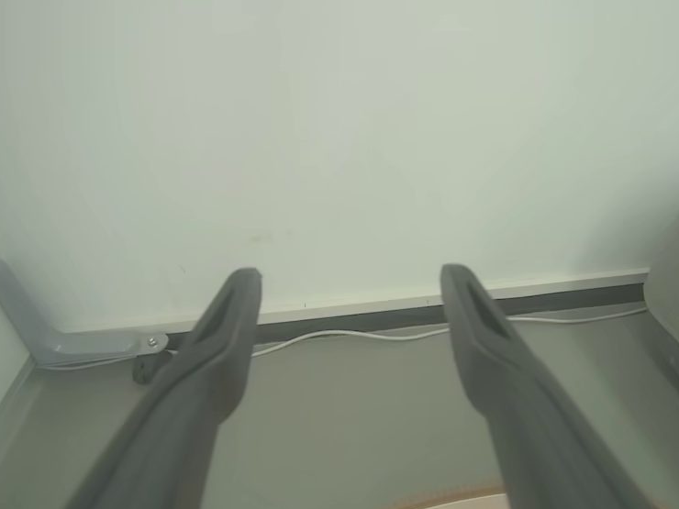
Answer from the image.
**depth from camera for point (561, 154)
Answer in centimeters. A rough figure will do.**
It's roughly 64 centimeters from the lens.

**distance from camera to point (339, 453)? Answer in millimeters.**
The depth is 627 millimeters.

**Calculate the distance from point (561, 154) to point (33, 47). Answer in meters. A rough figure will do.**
Looks like 0.70 meters.

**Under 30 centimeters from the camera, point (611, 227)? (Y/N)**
N

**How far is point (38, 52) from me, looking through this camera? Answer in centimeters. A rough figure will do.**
Depth: 53 centimeters.

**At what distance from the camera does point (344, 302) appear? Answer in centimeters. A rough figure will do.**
Roughly 78 centimeters from the viewpoint.

